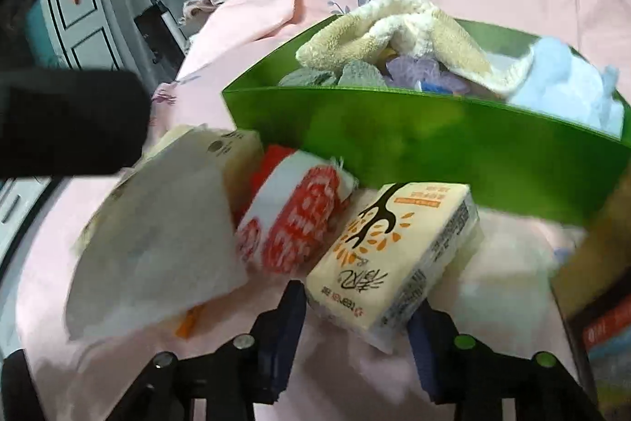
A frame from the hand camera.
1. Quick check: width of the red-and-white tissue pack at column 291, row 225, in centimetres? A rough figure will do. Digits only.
4
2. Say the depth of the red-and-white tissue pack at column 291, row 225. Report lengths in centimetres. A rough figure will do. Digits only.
13
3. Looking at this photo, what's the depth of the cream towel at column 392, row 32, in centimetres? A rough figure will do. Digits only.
17
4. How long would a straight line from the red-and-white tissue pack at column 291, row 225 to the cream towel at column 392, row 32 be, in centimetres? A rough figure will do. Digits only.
15
